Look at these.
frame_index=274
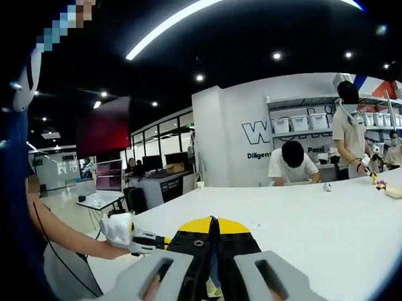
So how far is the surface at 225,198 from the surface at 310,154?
2.22 m.
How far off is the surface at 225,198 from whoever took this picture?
0.93 m.
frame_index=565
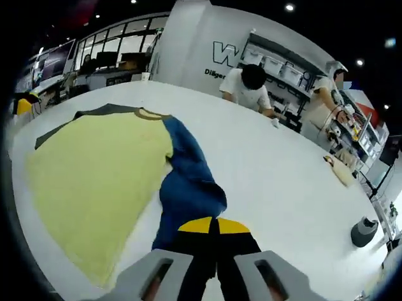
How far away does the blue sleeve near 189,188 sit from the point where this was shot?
0.20 m.
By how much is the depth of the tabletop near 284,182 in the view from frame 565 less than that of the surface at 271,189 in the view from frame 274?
0.63 m.
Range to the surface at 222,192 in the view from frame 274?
1.10 m.
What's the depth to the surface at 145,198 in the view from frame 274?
2.49 m.
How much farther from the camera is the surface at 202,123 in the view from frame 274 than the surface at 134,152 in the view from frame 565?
2.69 m.
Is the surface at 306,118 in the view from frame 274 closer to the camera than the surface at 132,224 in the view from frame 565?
Nope.
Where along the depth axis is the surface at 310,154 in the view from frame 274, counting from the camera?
2.00 m.
